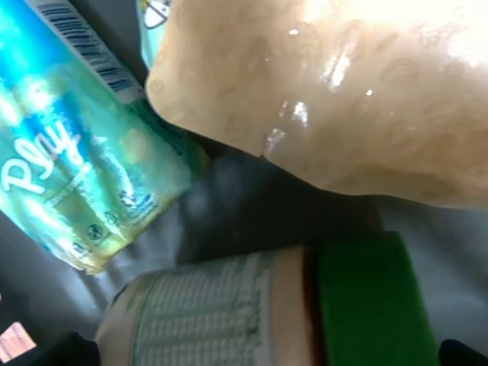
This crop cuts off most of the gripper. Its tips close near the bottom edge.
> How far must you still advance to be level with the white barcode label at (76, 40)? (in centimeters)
approx. 3.5 centimeters
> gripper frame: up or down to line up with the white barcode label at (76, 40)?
up
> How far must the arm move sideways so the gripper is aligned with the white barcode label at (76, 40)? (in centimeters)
4.6 centimeters left
